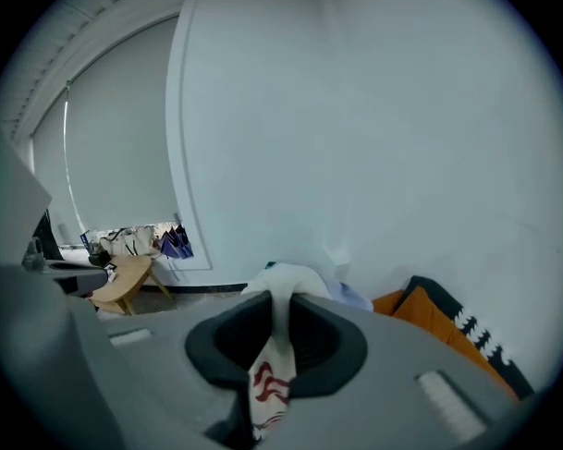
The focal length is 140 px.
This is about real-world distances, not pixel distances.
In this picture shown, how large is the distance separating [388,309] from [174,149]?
4.183ft

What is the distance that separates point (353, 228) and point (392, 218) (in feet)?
0.941

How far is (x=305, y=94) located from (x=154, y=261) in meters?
1.603

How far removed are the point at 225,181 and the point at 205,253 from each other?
538 millimetres

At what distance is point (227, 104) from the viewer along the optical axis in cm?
60.8

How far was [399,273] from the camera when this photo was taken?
0.477 metres

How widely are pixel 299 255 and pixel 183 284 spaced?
102.4 centimetres

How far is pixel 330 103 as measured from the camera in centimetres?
67.0

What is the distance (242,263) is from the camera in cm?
102.3

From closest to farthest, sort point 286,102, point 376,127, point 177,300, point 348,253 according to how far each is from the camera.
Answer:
point 376,127 → point 286,102 → point 348,253 → point 177,300

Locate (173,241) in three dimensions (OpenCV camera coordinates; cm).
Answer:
(-75.6, 11.9, 83.2)

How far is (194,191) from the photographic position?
0.771m

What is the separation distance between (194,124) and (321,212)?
3.219ft

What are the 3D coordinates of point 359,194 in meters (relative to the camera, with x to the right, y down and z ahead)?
(0.427, -0.167, 0.703)

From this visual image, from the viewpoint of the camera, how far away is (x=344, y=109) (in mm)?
637

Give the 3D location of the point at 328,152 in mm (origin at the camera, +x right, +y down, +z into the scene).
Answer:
(297, -459, 795)

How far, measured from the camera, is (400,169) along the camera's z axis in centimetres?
43.0

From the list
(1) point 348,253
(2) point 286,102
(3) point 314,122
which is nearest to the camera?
(2) point 286,102

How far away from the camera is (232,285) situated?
3.559 ft

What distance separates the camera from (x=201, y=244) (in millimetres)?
901

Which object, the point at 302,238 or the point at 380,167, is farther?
the point at 302,238

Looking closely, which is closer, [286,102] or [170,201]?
[286,102]
